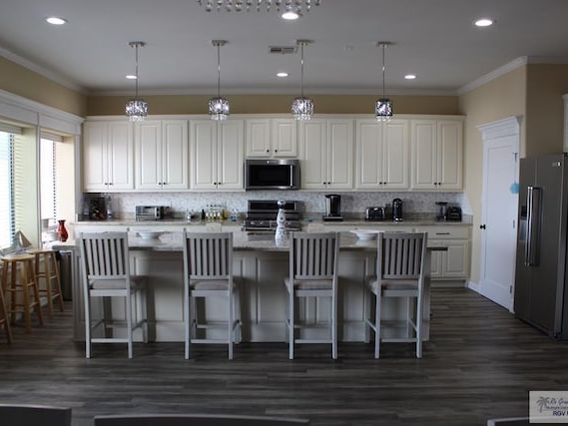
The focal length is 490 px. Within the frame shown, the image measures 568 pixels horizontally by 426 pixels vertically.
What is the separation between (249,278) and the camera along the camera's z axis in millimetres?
4493

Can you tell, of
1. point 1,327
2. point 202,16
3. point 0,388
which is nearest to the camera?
point 0,388

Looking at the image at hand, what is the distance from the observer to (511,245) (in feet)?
19.0

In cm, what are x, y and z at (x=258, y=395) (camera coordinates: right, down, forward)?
(-18, 126, 339)

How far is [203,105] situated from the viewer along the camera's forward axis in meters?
7.46

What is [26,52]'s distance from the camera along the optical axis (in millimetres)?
5221

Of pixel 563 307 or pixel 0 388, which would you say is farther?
pixel 563 307

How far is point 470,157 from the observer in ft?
23.1

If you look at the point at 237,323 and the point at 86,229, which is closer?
the point at 237,323

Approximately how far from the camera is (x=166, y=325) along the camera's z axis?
4.56 meters

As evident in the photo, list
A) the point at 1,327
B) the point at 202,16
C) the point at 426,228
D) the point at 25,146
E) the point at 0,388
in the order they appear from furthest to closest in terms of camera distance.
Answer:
the point at 426,228 → the point at 25,146 → the point at 1,327 → the point at 202,16 → the point at 0,388

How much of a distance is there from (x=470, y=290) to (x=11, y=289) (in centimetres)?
566

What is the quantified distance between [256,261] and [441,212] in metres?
4.02

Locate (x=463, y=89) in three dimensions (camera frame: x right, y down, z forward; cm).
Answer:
(265, -183, 726)

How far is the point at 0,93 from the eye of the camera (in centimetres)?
493

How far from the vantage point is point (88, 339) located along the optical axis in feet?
13.6

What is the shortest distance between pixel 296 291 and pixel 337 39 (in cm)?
249

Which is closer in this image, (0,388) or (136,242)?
(0,388)

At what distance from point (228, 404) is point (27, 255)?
9.98ft

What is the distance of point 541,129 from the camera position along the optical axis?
545cm

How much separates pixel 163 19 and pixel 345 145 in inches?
142

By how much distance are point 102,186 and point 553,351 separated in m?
6.06

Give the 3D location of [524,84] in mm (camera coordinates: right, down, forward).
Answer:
(2693, -1442, 5497)
